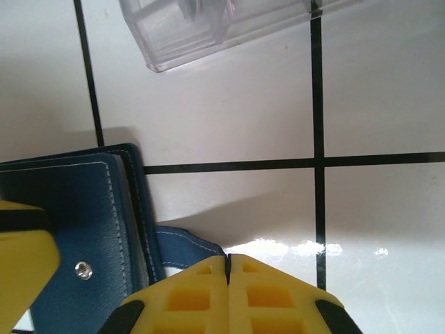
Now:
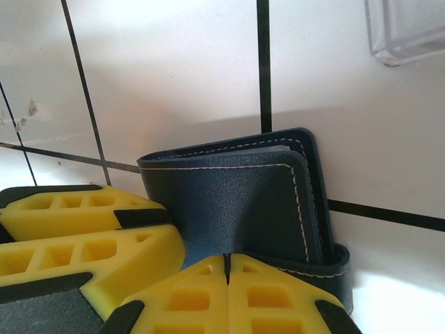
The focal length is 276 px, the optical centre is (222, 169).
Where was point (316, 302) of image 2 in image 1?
on the gripper
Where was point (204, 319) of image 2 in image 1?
on the gripper
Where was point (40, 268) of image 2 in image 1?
out of view
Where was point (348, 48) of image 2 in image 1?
[134, 63]
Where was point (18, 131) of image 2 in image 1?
out of view
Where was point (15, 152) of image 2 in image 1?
out of view
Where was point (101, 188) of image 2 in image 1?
out of view
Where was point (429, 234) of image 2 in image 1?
[202, 176]
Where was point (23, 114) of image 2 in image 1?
out of view
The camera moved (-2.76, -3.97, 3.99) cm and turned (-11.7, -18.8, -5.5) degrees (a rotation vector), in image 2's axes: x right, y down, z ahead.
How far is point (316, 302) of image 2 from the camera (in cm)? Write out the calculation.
Same point in image 1: it moves with the camera, so can't triangulate
Depth by eye ~ 6.2 cm
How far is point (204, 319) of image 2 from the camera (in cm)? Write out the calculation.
Same point in image 1: it moves with the camera, so can't triangulate
Depth by eye ~ 5.7 cm
